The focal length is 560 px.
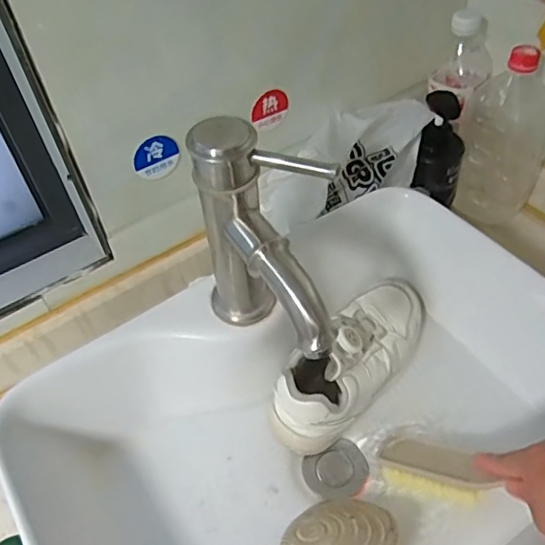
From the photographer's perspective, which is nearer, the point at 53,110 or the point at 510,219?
the point at 53,110

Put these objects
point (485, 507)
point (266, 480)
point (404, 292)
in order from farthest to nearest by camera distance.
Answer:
point (404, 292) > point (266, 480) > point (485, 507)

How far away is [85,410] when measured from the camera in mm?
509

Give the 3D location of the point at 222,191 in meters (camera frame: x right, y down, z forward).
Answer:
(-0.035, -0.057, 0.393)

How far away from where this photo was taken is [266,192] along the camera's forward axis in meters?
0.608

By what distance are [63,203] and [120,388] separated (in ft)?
0.699

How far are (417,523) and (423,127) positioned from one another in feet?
1.431

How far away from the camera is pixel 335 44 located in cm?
64.5

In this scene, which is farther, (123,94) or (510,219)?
(510,219)

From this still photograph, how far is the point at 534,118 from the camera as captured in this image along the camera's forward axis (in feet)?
2.192

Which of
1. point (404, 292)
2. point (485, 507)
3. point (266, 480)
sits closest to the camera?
point (485, 507)

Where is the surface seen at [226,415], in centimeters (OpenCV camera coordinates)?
(-4.7, 14.5, 56.6)

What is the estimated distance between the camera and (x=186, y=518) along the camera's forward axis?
0.492 m

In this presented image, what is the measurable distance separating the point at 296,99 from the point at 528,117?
0.276 m

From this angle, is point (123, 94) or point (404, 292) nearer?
point (123, 94)

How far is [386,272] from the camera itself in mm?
631

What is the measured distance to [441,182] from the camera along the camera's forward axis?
0.697 meters

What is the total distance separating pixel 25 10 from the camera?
42.5 cm

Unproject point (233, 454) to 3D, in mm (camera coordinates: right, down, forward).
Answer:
(-37, 175, 537)

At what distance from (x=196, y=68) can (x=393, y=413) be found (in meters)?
0.393

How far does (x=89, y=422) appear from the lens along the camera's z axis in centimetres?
51.4

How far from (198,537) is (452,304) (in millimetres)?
335

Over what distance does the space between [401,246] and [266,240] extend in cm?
26.2
